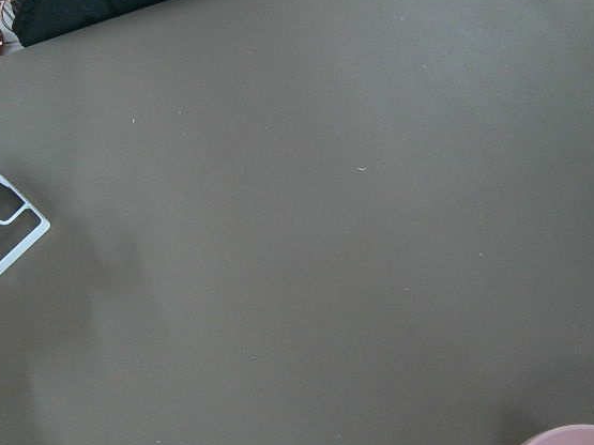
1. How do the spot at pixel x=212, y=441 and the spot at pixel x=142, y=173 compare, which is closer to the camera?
spot at pixel x=212, y=441
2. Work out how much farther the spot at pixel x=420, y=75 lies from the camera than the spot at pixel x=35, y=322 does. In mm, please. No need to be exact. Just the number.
68
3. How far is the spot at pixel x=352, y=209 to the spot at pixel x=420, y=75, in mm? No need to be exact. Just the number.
158
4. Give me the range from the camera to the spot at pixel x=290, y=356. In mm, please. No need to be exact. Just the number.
419
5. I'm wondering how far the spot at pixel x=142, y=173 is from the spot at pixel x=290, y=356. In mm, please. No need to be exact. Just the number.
220
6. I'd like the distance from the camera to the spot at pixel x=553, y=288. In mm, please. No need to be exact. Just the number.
432
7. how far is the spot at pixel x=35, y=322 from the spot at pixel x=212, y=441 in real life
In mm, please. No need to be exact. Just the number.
186
